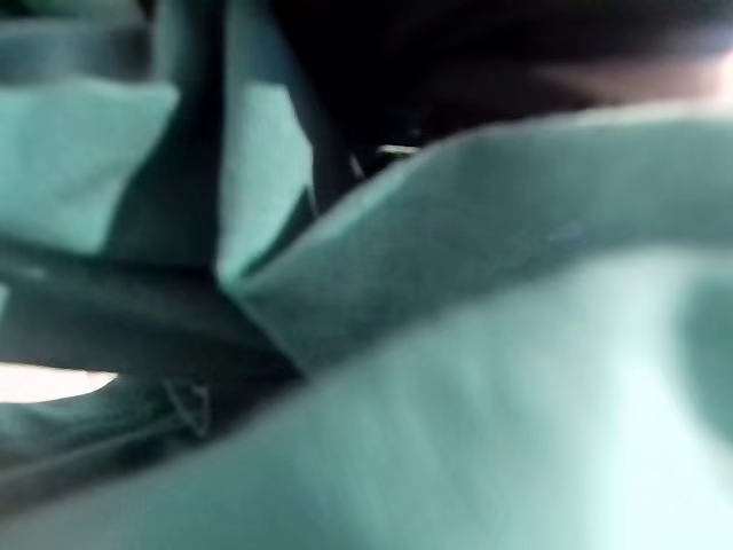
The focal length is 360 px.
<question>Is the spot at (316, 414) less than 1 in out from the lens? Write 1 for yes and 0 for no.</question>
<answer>0</answer>
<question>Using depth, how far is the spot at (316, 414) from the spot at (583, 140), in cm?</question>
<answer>Somewhere around 5.6 cm.</answer>
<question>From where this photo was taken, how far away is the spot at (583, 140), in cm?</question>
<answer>Looks like 5.5 cm.</answer>
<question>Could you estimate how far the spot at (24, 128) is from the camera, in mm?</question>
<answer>The camera is 60 mm from the spot at (24, 128).</answer>
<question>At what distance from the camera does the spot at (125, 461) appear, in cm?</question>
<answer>10.6 cm or so.</answer>
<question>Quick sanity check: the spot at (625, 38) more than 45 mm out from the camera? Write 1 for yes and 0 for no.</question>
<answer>1</answer>
